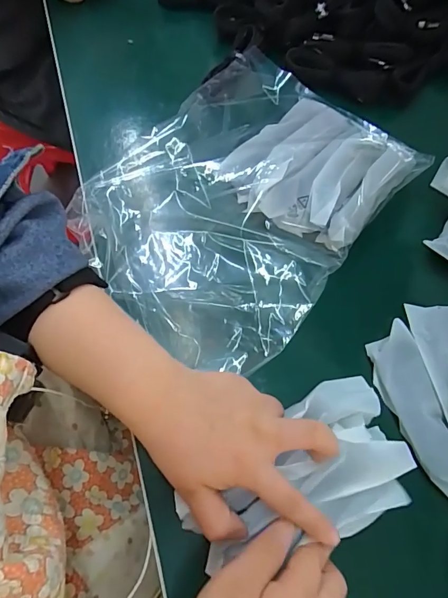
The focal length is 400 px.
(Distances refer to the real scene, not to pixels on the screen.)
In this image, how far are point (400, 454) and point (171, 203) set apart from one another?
0.938 feet

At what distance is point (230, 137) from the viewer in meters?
0.408

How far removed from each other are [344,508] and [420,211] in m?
0.317

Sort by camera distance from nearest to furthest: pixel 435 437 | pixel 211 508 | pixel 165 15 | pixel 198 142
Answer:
pixel 211 508, pixel 435 437, pixel 198 142, pixel 165 15

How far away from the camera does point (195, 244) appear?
384 millimetres

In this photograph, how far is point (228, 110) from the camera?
0.417 meters

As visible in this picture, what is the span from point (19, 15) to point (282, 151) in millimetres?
463

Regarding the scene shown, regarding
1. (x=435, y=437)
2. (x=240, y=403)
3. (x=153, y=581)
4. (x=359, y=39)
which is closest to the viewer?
(x=240, y=403)

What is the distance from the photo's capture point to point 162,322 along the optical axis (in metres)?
0.346

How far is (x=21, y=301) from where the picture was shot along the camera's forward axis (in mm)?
247

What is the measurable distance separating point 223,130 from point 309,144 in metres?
0.090

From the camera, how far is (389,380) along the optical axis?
0.324 m

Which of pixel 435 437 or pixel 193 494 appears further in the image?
pixel 435 437

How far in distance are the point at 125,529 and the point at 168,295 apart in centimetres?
19.2

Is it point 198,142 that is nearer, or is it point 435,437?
point 435,437

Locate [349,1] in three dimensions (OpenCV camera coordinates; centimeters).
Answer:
(14.0, -33.2, 44.9)

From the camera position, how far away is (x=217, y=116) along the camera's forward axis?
41.2cm

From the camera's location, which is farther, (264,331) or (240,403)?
(264,331)

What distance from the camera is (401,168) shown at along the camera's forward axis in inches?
15.32

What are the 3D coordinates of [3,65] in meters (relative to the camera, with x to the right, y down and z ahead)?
(-0.348, -0.367, 0.633)

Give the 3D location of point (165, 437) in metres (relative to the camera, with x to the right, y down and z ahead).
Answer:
(-0.037, 0.087, 0.251)

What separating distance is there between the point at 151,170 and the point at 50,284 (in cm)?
18.0

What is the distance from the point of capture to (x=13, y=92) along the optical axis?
656mm
